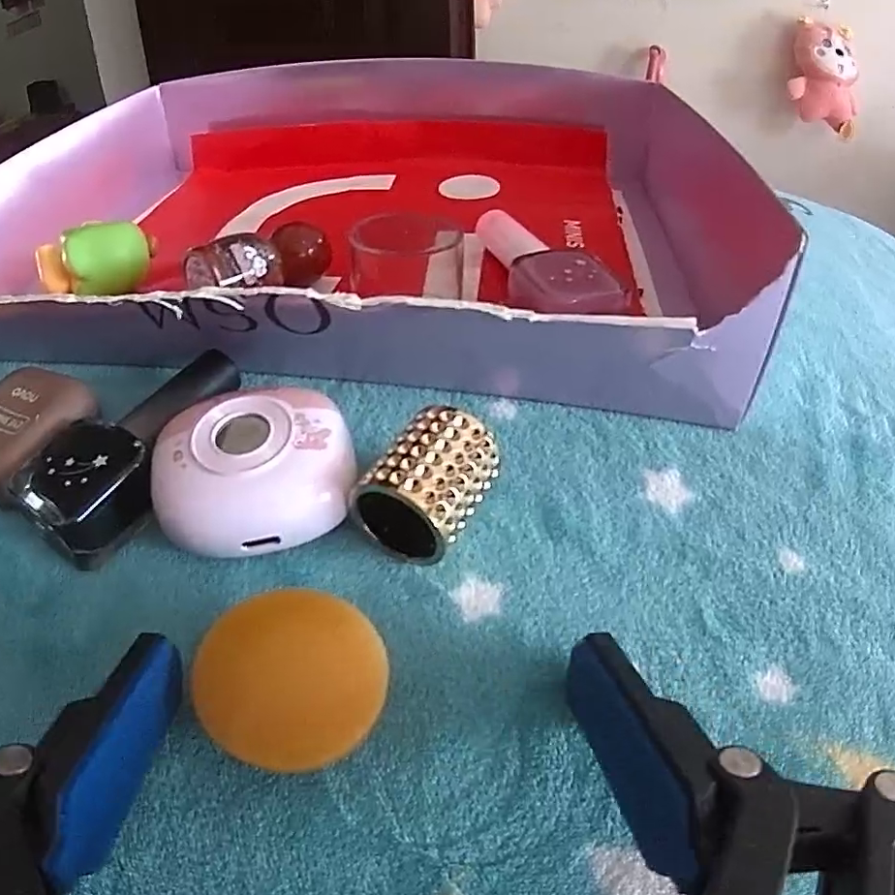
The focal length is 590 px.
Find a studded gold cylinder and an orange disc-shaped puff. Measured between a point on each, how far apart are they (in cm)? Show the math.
Studded gold cylinder: pixel (430, 481), depth ≈ 12.5 cm
Orange disc-shaped puff: pixel (291, 674), depth ≈ 10.3 cm
Offset in the image plane ≈ 4.4 cm
Depth offset = 12.5 - 10.3 = 2.2 cm
Straight-line distance = √(offset in the image plane² + depth offset²) = √(4.4² + 2.2²) = 4.9 cm
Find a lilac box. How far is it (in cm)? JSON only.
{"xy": [716, 246], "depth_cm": 17.7}
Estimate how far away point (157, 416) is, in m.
0.158
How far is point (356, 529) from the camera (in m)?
0.145
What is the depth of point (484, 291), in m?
0.212
